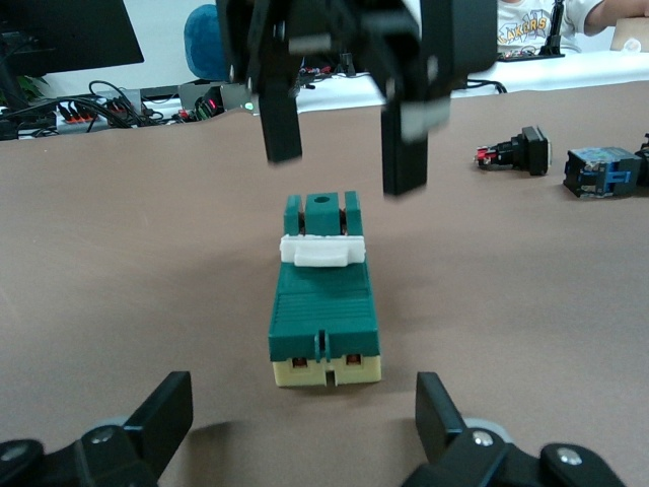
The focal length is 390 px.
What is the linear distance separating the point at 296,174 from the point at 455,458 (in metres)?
0.344

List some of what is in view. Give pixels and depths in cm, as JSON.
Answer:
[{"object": "load switch", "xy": [325, 295], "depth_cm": 16.8}]

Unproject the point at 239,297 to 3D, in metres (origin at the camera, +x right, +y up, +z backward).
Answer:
(-0.050, -0.028, -0.224)

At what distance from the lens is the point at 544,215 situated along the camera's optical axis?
0.930 feet

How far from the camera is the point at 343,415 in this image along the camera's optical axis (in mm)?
150

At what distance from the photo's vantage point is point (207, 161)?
0.481 m

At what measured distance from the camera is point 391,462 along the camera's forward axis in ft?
0.434

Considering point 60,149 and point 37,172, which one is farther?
point 60,149

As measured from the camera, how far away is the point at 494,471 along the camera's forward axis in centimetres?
9.4

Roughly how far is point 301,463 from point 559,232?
8.73 inches

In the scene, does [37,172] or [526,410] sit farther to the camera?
[37,172]

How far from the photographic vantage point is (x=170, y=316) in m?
0.213

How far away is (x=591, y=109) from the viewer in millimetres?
560

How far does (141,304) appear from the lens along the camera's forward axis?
22.5 centimetres

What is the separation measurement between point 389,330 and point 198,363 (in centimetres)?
9.1

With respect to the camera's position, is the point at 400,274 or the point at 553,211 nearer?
the point at 400,274

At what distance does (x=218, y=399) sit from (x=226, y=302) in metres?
0.068

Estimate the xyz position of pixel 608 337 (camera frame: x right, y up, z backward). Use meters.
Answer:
(0.126, -0.040, -0.174)
